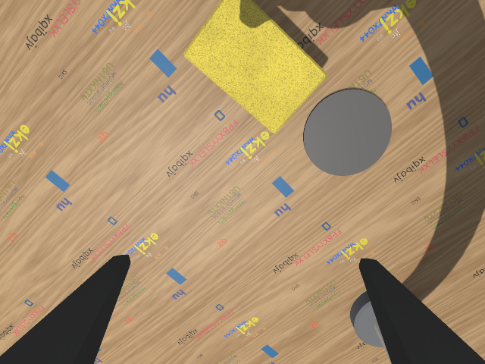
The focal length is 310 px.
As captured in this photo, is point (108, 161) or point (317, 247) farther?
point (317, 247)

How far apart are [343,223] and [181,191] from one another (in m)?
0.195

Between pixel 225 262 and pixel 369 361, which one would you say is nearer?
pixel 225 262

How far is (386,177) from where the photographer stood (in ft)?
1.139

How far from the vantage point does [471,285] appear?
40.1cm

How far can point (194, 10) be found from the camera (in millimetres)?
288

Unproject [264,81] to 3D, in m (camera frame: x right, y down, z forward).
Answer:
(0.020, -0.089, 0.275)

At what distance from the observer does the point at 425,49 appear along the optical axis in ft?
0.982

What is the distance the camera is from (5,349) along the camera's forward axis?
0.445 metres

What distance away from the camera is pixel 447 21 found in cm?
29.0

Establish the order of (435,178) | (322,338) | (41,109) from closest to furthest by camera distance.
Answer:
1. (41,109)
2. (435,178)
3. (322,338)

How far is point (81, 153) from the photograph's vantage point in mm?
338

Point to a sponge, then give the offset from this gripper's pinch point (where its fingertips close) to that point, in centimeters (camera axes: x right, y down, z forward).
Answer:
[254, 62], offset (1.0, -12.8, 17.4)

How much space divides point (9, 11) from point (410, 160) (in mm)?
428

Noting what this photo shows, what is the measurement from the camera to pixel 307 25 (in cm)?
29.2

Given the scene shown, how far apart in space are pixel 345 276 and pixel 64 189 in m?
0.356

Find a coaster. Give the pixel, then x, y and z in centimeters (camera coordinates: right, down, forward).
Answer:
(347, 132), at (11.0, -5.2, 32.5)

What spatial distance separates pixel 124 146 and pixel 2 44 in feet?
0.477

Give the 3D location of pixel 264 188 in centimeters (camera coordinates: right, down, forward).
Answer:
(2.6, 0.7, 35.3)
